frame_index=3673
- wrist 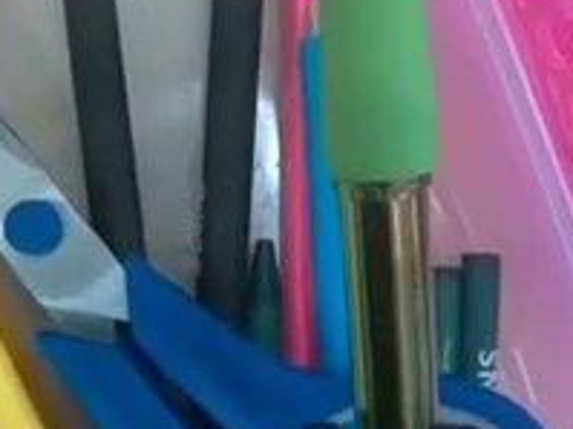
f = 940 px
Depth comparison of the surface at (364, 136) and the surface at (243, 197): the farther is the surface at (243, 197).
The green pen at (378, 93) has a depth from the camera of 0.092 meters.
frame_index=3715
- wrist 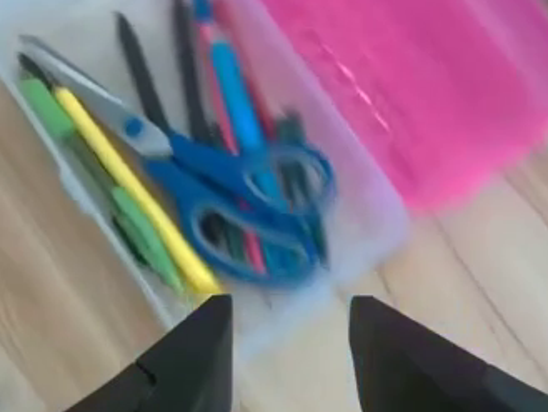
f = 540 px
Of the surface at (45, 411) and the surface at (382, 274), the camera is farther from the surface at (382, 274).
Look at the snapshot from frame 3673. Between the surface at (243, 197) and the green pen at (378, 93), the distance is 0.094 meters.
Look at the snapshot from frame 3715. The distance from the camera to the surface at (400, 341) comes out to 0.084 meters.
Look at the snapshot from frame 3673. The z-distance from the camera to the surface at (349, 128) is 0.093 meters.
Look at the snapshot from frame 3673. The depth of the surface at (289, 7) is 0.187 meters.
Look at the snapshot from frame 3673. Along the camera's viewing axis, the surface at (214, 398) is 0.164 meters out.
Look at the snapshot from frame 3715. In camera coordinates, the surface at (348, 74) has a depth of 0.328 meters.
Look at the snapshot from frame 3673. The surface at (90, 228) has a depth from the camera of 0.181 meters.
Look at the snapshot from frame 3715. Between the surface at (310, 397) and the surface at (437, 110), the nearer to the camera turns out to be the surface at (310, 397).
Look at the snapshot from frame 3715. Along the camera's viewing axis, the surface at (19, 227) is 0.275 meters out.
